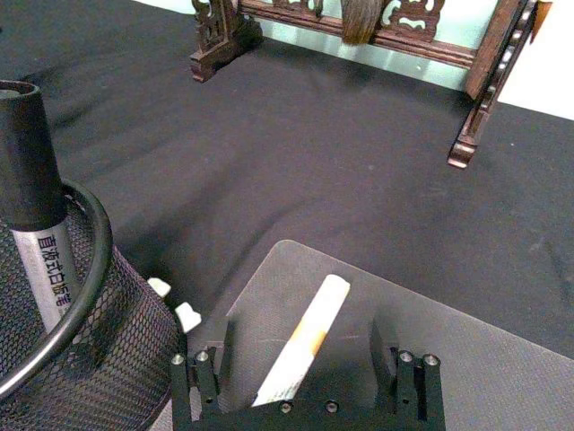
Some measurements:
What's the range from the camera to the pen holder @ 89,270? 10.6 cm
Can you tell me which is farther away, the marker @ 316,321 or pixel 253,417? the marker @ 316,321
Compute the depth of pixel 544,370 in camera coordinates. 16.9 cm
Now find how far pixel 476,318 is from the marker @ 316,321. 8.6 cm
please estimate depth for pixel 299,32 37.7 cm
Camera distance of pixel 490,197? 23.8 cm
For this photo, is pixel 417,221 or pixel 449,382 closer to the camera? pixel 449,382
